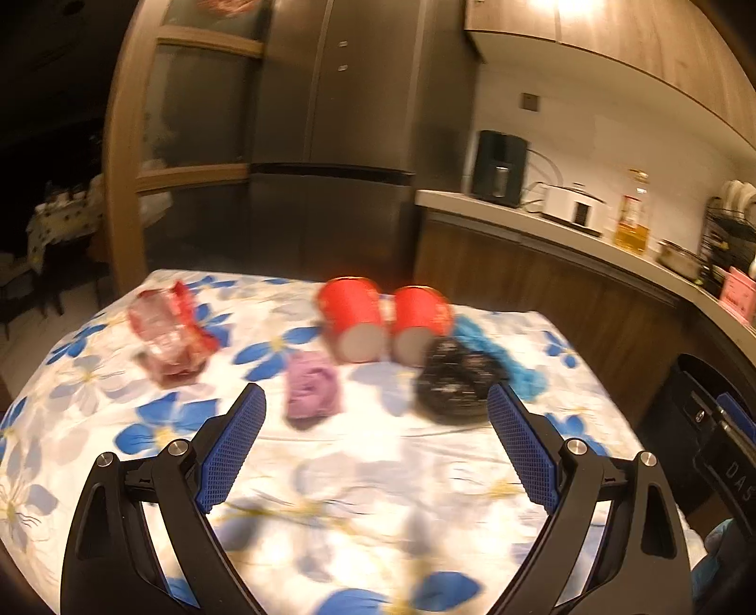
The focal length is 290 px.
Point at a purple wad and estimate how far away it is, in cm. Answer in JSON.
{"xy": [312, 385], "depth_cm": 20.5}
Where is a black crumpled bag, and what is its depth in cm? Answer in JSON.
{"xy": [453, 383], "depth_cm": 22.9}
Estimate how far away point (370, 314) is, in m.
0.289
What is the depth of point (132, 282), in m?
0.786
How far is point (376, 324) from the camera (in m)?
0.279
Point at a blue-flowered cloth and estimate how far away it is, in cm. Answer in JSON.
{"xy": [378, 472], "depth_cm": 18.5}
